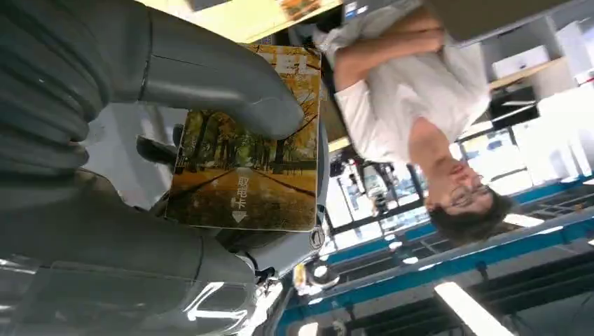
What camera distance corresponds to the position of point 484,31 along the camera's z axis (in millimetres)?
205

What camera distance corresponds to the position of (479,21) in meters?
0.21

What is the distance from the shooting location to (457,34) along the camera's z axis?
0.21 metres
